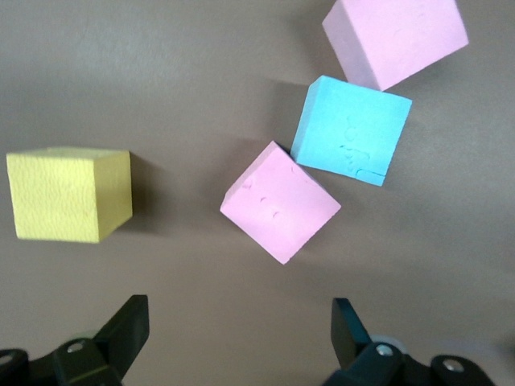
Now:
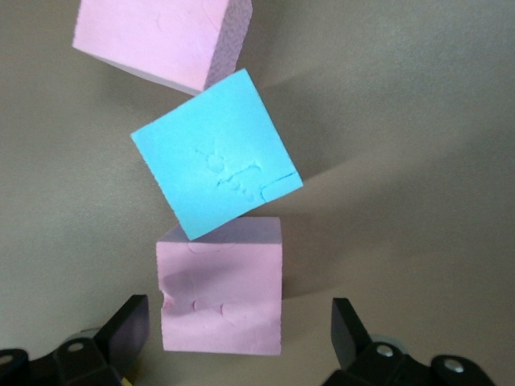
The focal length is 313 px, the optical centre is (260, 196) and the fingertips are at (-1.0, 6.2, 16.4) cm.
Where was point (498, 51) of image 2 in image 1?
out of view
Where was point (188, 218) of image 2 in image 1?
[307, 149]
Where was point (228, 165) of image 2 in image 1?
[355, 141]
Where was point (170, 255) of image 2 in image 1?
[277, 160]
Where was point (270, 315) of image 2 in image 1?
[298, 239]
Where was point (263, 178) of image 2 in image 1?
[365, 165]
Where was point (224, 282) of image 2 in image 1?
[291, 201]
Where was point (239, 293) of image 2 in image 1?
[294, 213]
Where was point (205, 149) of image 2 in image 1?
[353, 122]
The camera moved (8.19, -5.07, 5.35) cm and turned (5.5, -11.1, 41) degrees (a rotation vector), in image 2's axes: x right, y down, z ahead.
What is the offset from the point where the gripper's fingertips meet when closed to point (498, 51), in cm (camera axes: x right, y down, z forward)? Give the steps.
Match in image 1: out of view, so can't triangulate
Depth ~ 18.3 cm
Right of the camera ~ 14.1 cm
Down from the camera ~ -8.6 cm
From the fingertips = (right, down, depth) - fingertips = (14.1, -8.6, 18.3) - (-1.0, 6.2, 16.4) = (15.1, -14.8, 1.9) cm
Is that point where the fingertips would close? no
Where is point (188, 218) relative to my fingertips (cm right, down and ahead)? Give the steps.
Match in image 1: (307, 149)
Lens distortion: small
Without the rotation = (307, 149) rotated by (-5.5, 11.1, -41) degrees = (331, 135)
Shift in x = 331 - 188 = 143 px
Pixels from centre = 331 - 260 = 71 px
Depth = (focal length * move right - pixels from centre * move ahead) / shift = (313 * 8.19 - 71 * 5.35) / 143 = (2563.47 - 379.85) / 143 = 2183.62 / 143 = 15.3 cm
Right of the camera = (x - centre x) * depth / focal length = (188 - 260) * 15.3 / 313 = -3.5 cm
Down from the camera = (y - centre y) * depth / focal length = (218 - 196) * 15.3 / 313 = 1.1 cm
From the fingertips = (right, down, depth) - fingertips = (-3.5, 1.1, 15.3) - (-1.0, 6.2, 16.4) = (-2.5, -5.1, -1.1) cm
Is that point where the fingertips would close? no
